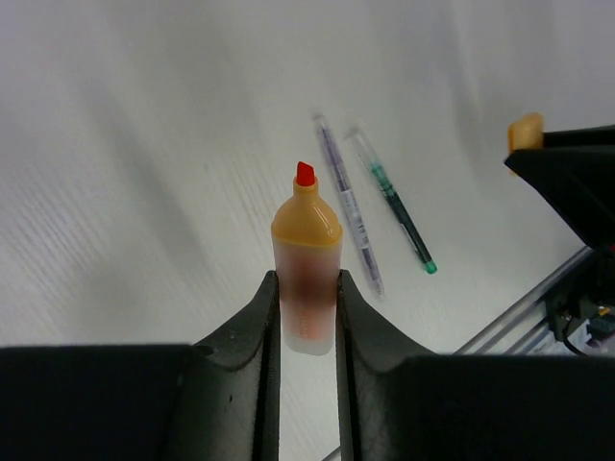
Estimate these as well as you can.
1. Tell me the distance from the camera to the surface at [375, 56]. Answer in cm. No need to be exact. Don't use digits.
twenty-seven centimetres
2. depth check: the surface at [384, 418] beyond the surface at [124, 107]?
no
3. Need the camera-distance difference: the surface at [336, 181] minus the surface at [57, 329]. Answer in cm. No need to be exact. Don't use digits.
six centimetres
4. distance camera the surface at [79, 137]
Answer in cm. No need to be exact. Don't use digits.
twenty centimetres
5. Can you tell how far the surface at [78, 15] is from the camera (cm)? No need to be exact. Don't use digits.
nineteen centimetres
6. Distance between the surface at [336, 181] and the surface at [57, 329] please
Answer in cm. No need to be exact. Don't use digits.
nineteen centimetres
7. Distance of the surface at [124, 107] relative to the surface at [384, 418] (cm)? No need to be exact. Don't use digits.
twenty-one centimetres
